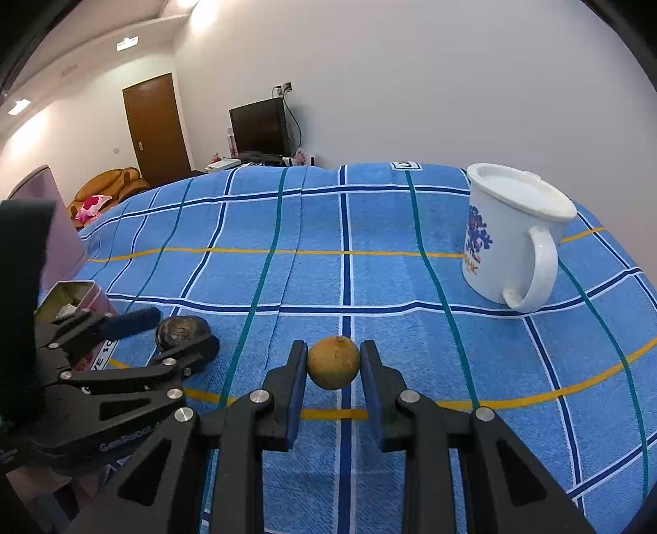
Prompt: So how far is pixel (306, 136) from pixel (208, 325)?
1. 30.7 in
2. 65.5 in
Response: 2. 65.5 in

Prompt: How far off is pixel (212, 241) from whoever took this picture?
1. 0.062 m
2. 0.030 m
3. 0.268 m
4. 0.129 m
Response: 3. 0.268 m

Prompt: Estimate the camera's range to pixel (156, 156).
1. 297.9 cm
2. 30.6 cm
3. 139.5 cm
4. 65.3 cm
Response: 1. 297.9 cm

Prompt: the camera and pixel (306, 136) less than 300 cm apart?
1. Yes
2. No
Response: 1. Yes

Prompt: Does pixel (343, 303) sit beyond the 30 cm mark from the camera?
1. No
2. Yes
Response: 1. No

